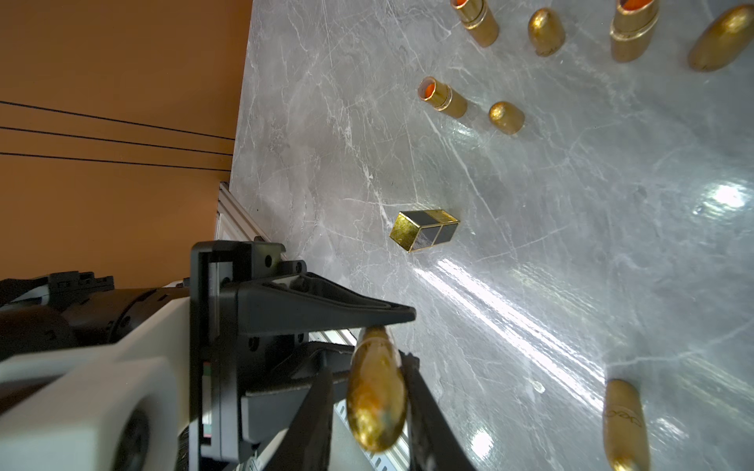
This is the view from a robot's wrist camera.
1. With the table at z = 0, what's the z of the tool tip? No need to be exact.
18 cm
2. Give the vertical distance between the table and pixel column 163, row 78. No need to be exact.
12 cm
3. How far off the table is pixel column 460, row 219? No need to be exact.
0 cm
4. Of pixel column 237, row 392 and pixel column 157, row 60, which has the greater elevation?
pixel column 237, row 392
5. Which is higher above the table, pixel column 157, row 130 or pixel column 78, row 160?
pixel column 78, row 160
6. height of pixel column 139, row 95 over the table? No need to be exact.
15 cm
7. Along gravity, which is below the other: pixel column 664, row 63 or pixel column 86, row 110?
pixel column 664, row 63
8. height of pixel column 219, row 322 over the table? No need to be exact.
21 cm
